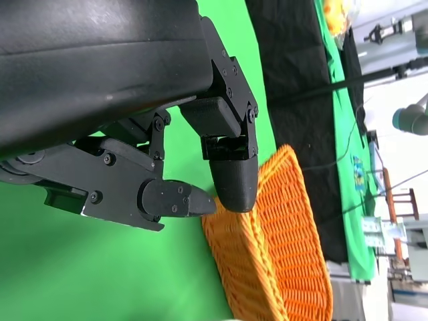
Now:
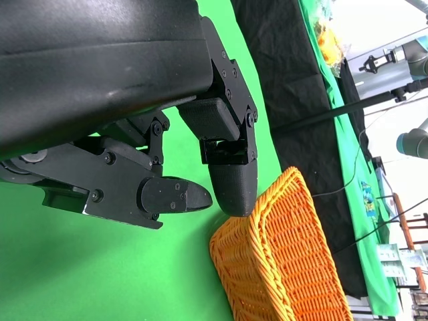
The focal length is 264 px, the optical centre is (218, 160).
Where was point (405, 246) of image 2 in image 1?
[388, 218]
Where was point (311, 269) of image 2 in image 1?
[296, 241]
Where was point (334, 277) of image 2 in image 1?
[318, 249]
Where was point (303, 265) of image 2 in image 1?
[289, 237]
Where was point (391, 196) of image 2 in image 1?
[381, 171]
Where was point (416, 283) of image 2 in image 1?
[393, 252]
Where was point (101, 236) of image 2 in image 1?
hidden
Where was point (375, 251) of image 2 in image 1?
[359, 223]
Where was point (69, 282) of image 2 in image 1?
[70, 254]
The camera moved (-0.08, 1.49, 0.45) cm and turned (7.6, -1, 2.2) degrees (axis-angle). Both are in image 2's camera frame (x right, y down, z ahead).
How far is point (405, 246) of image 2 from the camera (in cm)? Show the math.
Same point in image 1: (388, 218)
Lens distortion: small
Without the rotation = (388, 218) rotated by (-7.6, 1, -2.2) degrees = (404, 250)
Parallax in y = 250 - 246 = 4 px, too small to triangulate
Depth by eye ≈ 91.6 cm
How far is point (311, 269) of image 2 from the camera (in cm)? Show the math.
Same point in image 1: (296, 241)
Lens distortion: small
Without the rotation = (296, 241) rotated by (-7.6, 1, -2.2) degrees = (309, 278)
Parallax in y = 278 - 269 = 9 px, too small to triangulate
Depth by eye ≈ 39.1 cm
